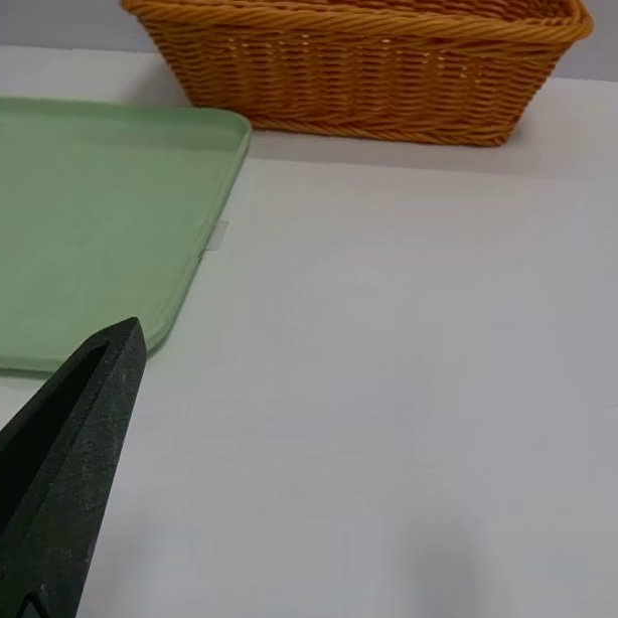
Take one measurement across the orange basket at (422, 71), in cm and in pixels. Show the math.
Actual size ~ 24.4 cm
Edge pixels: (174, 72), (551, 72)
Apparent size = 551 - 174 = 377 px
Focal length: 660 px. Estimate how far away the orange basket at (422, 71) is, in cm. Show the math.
Depth = focal length * actual size / apparent size = 660 * 24.4 / 377 = 42.7 cm
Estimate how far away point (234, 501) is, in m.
0.226
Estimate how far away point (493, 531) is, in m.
0.220
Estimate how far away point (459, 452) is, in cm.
24.6
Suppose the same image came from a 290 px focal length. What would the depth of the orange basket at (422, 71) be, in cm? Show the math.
Depth = focal length * actual size / apparent size = 290 * 24.4 / 377 = 18.8 cm
